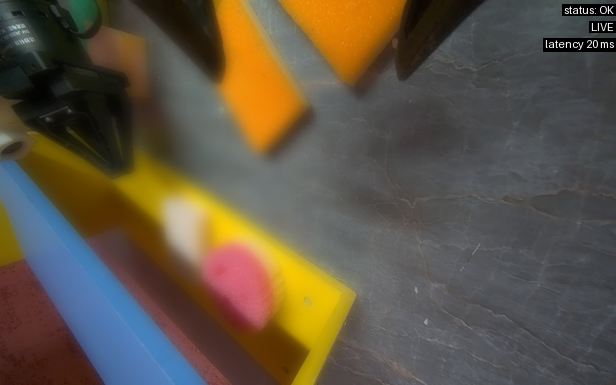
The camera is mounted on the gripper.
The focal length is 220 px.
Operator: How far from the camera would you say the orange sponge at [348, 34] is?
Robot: Roughly 14.7 cm.
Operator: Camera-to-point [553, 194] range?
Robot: Roughly 13.0 cm.
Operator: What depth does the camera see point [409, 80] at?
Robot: Roughly 15.3 cm.
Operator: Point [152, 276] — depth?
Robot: Roughly 48.9 cm.
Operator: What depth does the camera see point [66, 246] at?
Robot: Roughly 18.2 cm.
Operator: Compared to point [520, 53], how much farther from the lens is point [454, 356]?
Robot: Roughly 6.3 cm.
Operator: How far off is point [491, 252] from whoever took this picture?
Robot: Roughly 15.3 cm.
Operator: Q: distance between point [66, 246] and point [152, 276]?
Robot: Roughly 36.9 cm.
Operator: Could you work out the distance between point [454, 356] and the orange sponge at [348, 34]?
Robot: Roughly 25.4 cm.
